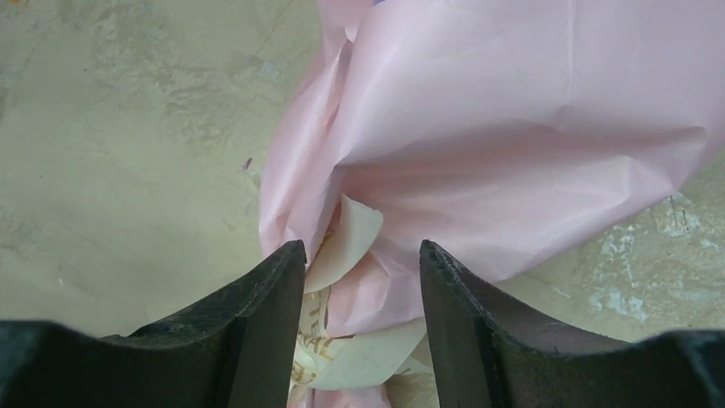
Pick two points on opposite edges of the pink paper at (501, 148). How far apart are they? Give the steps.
Actual span ~ 18.3 cm
Edge pixels: (272, 145), (715, 152)
Apparent span = sqrt((715 - 272)**2 + (152 - 145)**2) = 443 px
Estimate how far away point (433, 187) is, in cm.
17.4
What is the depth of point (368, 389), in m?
0.236
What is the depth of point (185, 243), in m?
0.340
